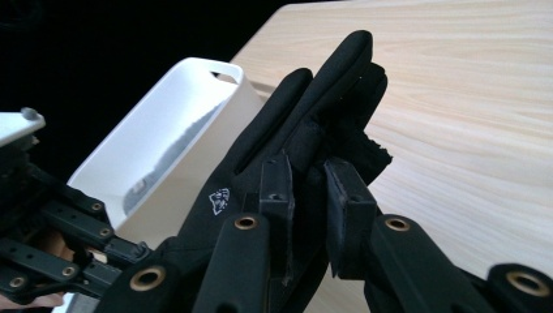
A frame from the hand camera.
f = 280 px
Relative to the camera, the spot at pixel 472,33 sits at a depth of 0.326 m.
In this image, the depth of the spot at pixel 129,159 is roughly 0.465 m.
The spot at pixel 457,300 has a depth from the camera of 0.046 m.
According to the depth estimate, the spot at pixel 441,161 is 0.263 m from the camera.
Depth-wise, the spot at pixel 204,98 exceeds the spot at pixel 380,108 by 0.177 m.
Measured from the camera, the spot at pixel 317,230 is 0.090 m away.
